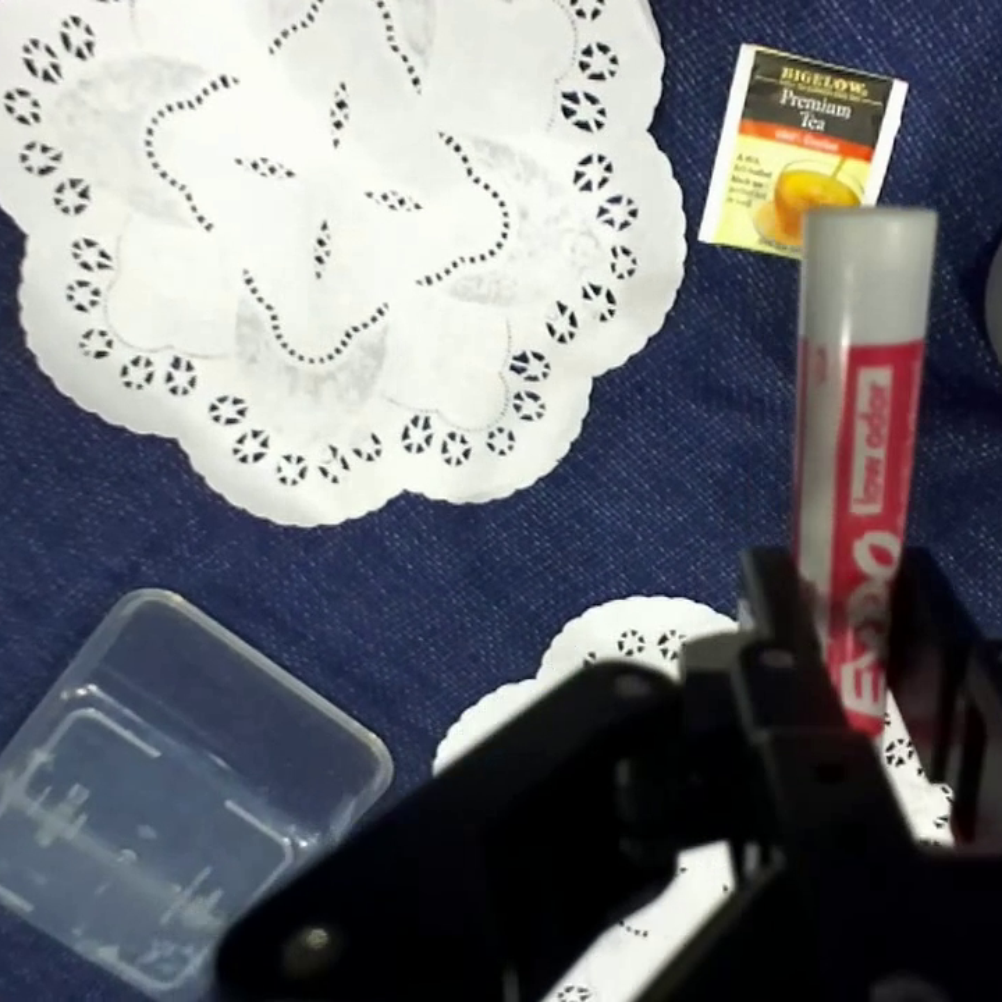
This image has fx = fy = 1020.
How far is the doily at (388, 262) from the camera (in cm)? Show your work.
Real size: about 23.1 cm
Opposite edges: (24, 262), (682, 262)
Size in pixels = 682 - 24 = 658 px
Depth = focal length * real size / size in pixels = 1020 * 23.1 / 658 = 35.8 cm
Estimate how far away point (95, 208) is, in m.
0.353
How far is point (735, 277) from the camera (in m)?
0.354
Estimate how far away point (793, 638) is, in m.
0.134
